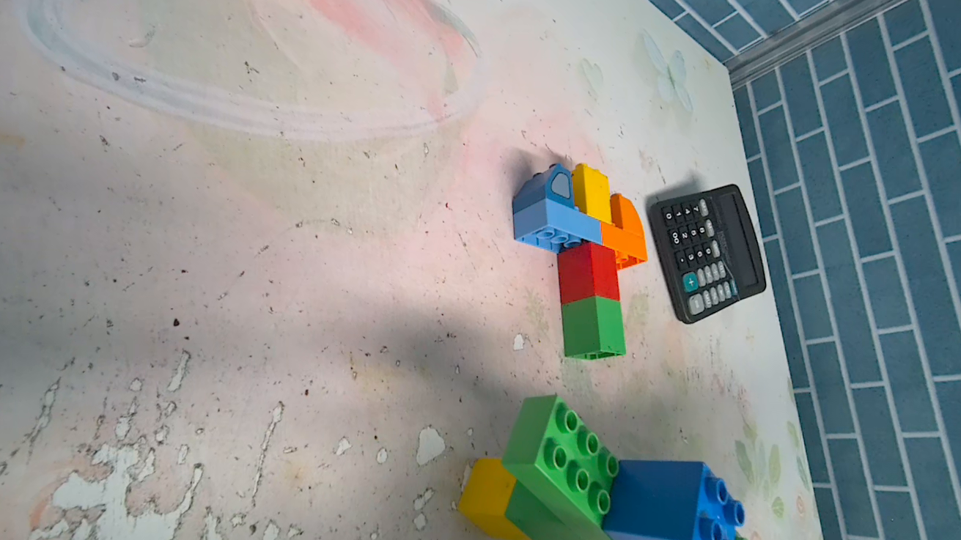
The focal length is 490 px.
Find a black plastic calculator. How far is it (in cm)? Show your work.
Pixel: (701, 225)
Edge pixels: (690, 195), (726, 306)
Size in the image = √((726 - 690)² + (306 - 195)²) = 117 px
Actual size ≈ 11.6 cm
Distance = focal length · actual size / size in the image = 490 · 11.6 / 117 = 48.6 cm
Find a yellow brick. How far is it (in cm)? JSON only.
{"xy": [491, 484], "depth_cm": 27.6}
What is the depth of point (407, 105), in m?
0.32
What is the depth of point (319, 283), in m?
0.26
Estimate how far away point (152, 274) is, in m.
0.21
